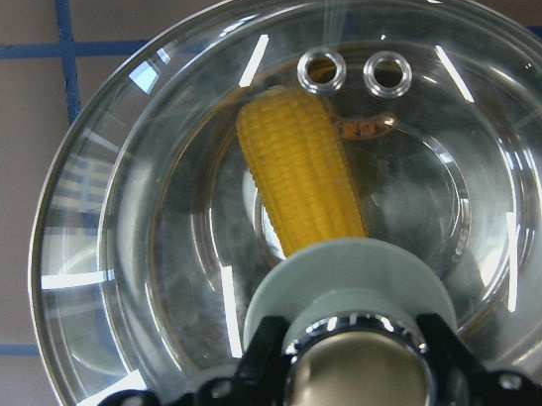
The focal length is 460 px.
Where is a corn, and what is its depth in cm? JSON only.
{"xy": [304, 173], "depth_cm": 23.2}
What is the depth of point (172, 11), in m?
0.309
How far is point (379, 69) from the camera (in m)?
0.222
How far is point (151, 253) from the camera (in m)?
0.214
